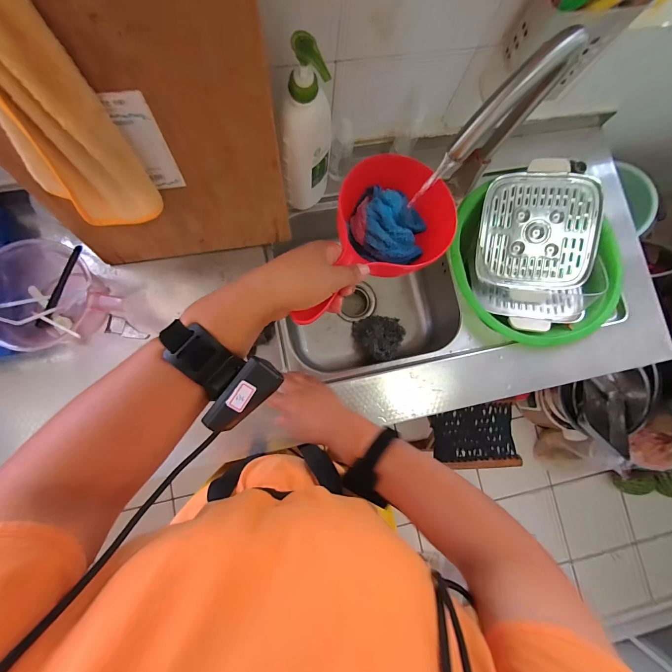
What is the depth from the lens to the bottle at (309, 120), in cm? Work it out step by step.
Edges: (304, 30), (303, 211)
True span parallel to the image plane ≈ 26.4 cm
Span in the image = √((304 - 303)² + (211 - 30)²) = 181 px
Focal length ≈ 320 px
Depth = focal length × true span / span in the image = 320 × 26.4 / 181 = 46.7 cm
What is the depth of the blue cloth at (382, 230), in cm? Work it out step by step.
Edges: (386, 188), (386, 263)
True span parallel to the image plane ≈ 9.9 cm
Span in the image = 263 - 188 = 75 px
Depth = focal length × true span / span in the image = 320 × 9.9 / 75 = 42.2 cm
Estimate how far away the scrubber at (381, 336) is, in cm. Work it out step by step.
Edges: (351, 334), (405, 334)
True span parallel to the image plane ≈ 12.8 cm
Span in the image = 405 - 351 = 54 px
Depth = focal length × true span / span in the image = 320 × 12.8 / 54 = 75.9 cm
